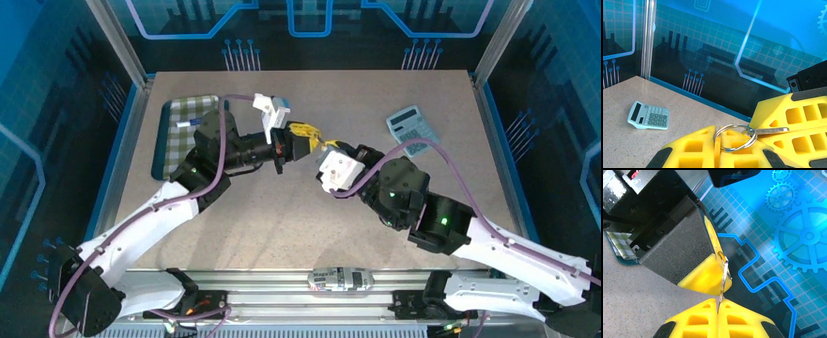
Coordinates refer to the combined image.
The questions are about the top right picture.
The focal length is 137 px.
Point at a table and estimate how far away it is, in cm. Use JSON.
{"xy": [624, 140], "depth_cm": 44.2}
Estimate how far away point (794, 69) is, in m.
0.619
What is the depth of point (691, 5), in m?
0.632
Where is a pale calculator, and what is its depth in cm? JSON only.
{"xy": [649, 116], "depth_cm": 53.0}
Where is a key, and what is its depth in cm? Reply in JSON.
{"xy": [770, 130], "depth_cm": 8.7}
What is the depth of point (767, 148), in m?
0.063
